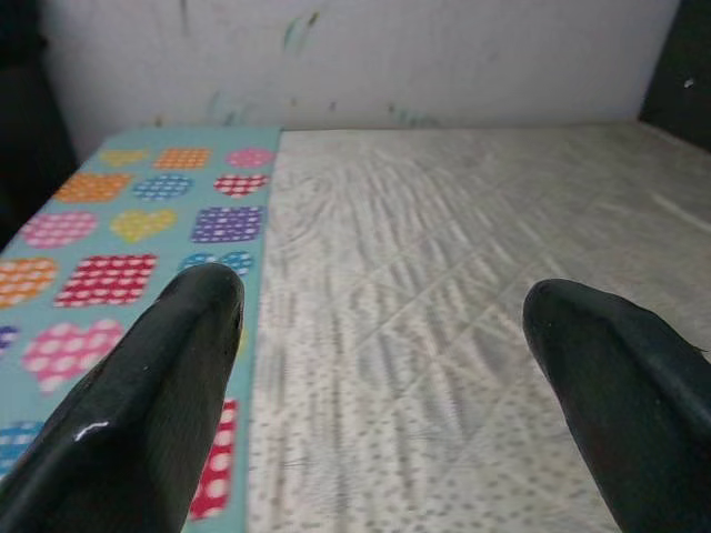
which one closer to camera, the surface at (x=56, y=207) or the surface at (x=159, y=310)? The surface at (x=159, y=310)
Work out how far the surface at (x=326, y=348) is from the camera's viewpoint. 60.7 cm
distance camera the surface at (x=520, y=287) 72.1 cm
